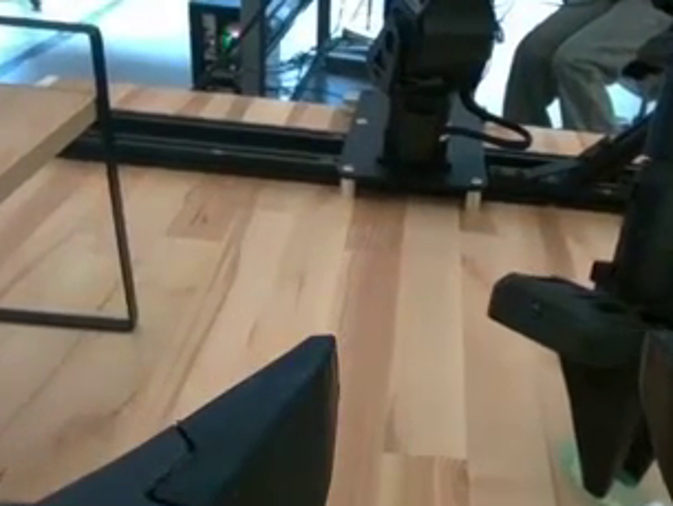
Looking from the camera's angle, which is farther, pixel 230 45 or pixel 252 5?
pixel 230 45

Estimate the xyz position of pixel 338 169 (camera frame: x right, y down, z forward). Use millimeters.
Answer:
(3, -71, 612)

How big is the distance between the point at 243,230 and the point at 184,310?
0.108 meters

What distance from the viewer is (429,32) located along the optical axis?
0.522 m

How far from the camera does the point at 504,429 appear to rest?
386 mm

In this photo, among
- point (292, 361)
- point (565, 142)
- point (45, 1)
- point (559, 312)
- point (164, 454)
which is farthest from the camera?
point (45, 1)

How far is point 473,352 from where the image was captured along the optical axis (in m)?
0.441

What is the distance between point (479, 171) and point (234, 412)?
55.0 cm

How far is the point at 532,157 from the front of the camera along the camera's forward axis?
0.643 metres

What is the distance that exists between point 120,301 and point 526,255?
293 mm

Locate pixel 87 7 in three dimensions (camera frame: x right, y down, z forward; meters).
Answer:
(-1.260, -1.252, 3.792)

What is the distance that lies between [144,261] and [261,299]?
3.63 inches

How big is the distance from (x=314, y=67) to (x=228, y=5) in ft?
1.385

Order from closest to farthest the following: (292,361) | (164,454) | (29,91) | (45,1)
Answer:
(164,454), (292,361), (29,91), (45,1)

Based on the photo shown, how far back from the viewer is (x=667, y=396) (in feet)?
0.301

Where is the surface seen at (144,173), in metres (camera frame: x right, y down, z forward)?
(-0.161, -0.068, 0.632)

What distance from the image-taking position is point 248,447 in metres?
0.072

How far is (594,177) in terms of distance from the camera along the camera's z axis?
0.602 m

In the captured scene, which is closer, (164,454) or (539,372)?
(164,454)

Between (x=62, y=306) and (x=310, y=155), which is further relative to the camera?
(x=310, y=155)

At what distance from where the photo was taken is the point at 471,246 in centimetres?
54.9

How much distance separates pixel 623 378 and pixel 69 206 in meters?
0.454

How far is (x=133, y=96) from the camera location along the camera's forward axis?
75.6 cm
